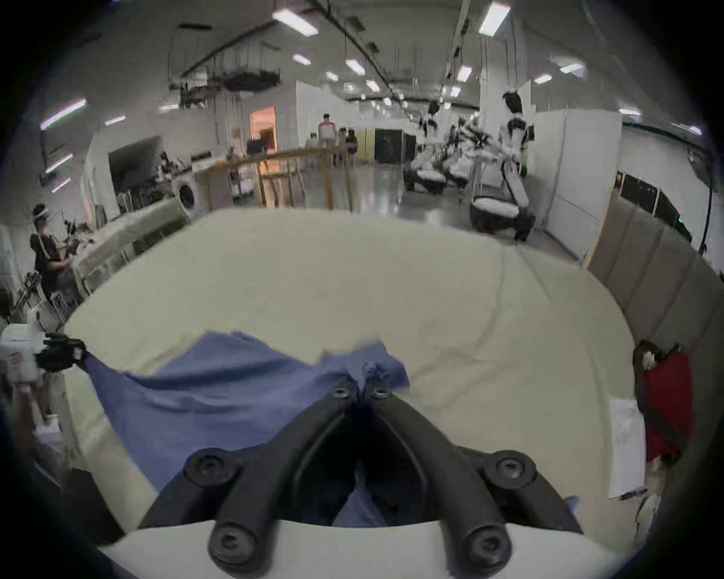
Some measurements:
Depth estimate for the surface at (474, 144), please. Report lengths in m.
about 1.83 metres

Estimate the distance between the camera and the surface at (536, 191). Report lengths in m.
about 2.25 metres

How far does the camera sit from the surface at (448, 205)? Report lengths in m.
about 2.77 metres

